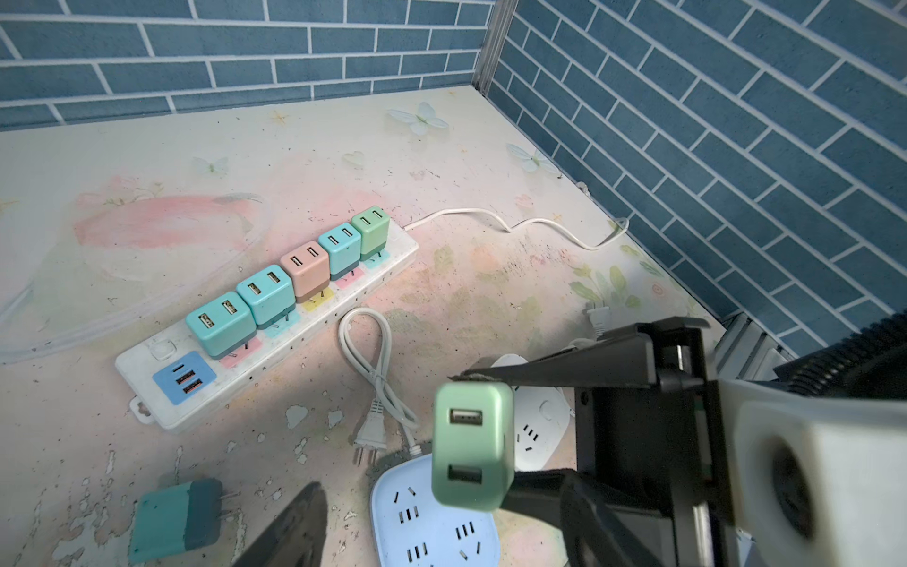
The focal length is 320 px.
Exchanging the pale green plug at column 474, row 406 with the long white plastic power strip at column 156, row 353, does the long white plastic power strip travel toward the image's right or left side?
right
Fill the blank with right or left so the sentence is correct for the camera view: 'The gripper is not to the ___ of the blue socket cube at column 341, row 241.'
left
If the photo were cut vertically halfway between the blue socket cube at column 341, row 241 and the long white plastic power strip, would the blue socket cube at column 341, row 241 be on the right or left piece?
right
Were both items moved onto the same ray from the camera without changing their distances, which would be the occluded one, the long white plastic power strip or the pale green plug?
the long white plastic power strip
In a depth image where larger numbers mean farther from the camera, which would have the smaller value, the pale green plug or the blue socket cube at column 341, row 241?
the pale green plug
